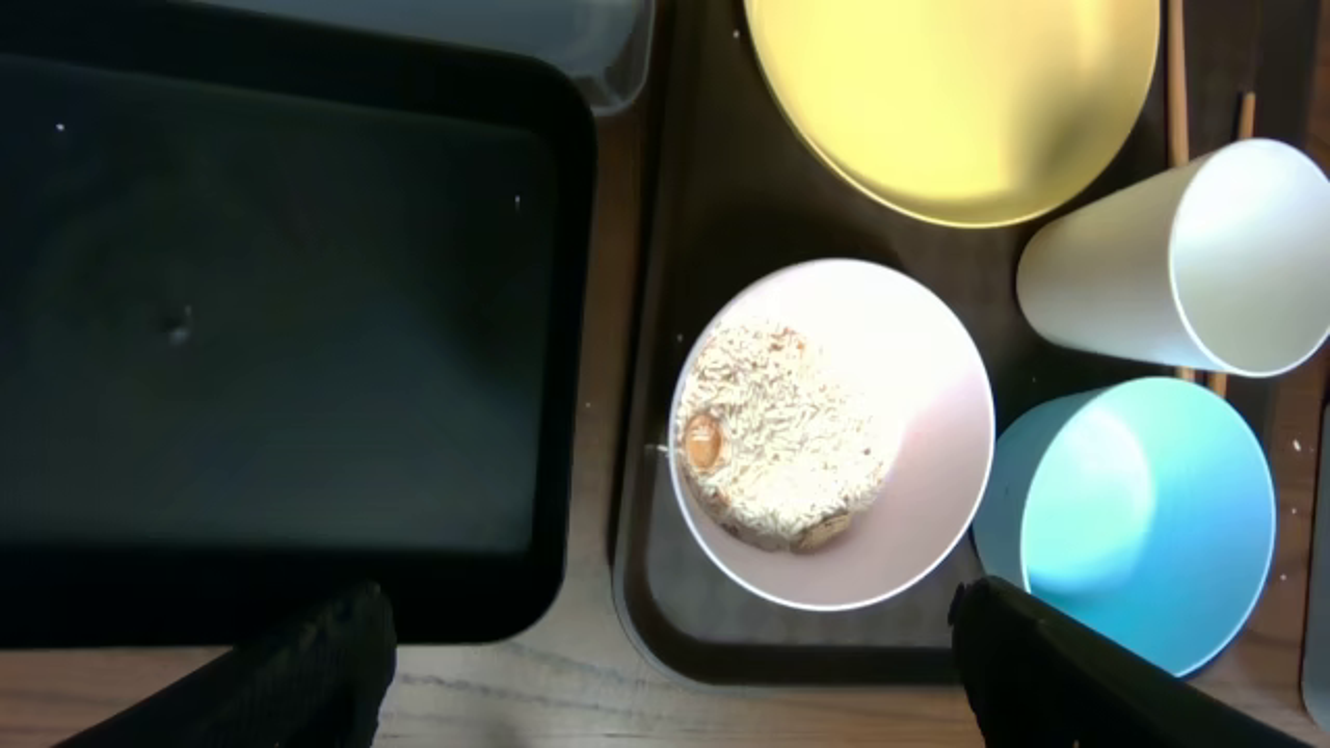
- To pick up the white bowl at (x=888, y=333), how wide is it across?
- 0.116 m
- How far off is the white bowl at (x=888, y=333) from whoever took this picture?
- 0.260 m
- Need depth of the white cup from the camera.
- 0.243 m
